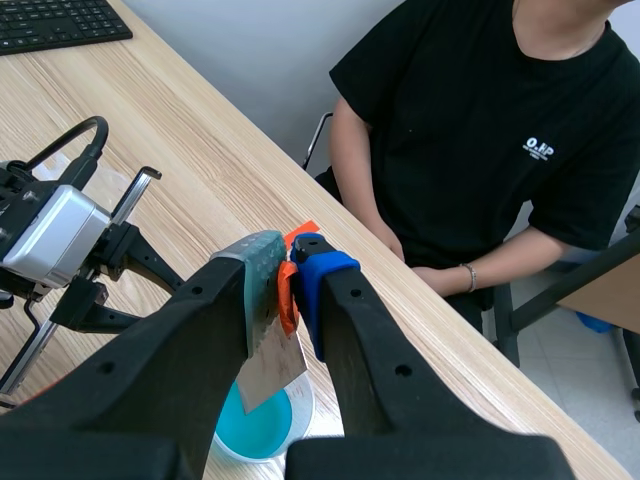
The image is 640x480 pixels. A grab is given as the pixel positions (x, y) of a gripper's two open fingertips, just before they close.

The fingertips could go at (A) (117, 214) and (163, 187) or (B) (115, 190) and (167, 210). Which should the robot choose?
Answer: B

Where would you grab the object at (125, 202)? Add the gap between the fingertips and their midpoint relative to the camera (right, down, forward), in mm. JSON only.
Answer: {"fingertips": [[109, 239], [168, 179]], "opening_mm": 74, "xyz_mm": [-149, -24, 313]}

